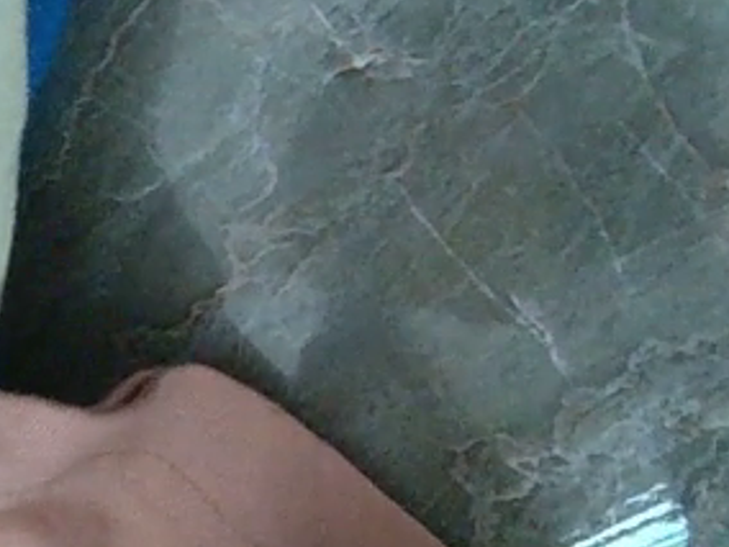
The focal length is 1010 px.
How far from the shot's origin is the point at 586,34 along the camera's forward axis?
114 millimetres

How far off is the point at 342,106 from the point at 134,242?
3.3cm

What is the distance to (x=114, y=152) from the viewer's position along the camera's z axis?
0.126 metres

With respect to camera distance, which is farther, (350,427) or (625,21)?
(350,427)

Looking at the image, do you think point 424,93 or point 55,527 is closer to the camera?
point 424,93

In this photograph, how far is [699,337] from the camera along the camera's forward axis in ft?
0.413

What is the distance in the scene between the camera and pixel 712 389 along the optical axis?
12.8 centimetres

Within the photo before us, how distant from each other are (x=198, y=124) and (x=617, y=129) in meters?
0.049

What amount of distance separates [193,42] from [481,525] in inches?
2.95

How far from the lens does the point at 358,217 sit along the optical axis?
12.6 centimetres

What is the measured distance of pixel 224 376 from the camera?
0.135 m

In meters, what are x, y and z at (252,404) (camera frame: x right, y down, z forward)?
(-0.015, 0.018, 0.136)

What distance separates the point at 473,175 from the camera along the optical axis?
12.2cm

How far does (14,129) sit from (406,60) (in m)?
0.045

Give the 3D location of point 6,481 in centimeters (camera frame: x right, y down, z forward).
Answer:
(-4.7, 2.7, 12.5)

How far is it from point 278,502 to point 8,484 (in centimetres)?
3.7

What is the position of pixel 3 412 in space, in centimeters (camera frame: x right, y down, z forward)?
(-4.3, 1.7, 11.5)

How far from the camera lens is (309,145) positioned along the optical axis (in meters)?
0.123

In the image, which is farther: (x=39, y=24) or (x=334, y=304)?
(x=334, y=304)

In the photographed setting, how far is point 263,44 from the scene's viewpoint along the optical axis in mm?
118
